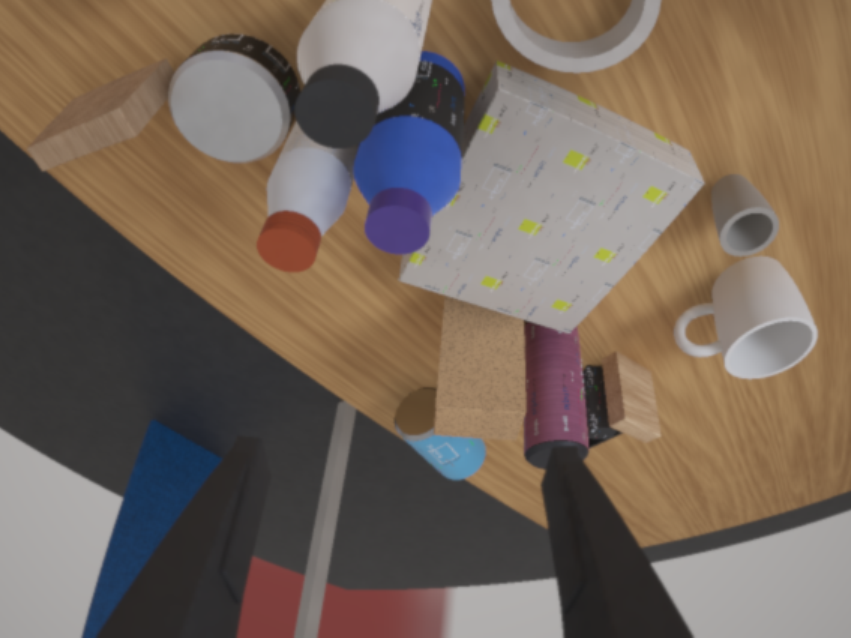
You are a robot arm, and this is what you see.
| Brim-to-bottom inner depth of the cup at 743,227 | 43mm |
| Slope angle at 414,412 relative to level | 90 degrees |
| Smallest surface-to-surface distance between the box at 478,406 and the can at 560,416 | 11mm |
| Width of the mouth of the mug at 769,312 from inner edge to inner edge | 78mm |
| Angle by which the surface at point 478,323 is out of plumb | 0 degrees |
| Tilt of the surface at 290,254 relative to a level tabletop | 0 degrees |
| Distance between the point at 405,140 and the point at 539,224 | 144mm |
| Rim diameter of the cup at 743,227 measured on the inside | 37mm |
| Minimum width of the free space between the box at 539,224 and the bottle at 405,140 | 8mm |
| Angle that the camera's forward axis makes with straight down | 52 degrees |
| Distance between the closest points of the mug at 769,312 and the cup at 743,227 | 52mm |
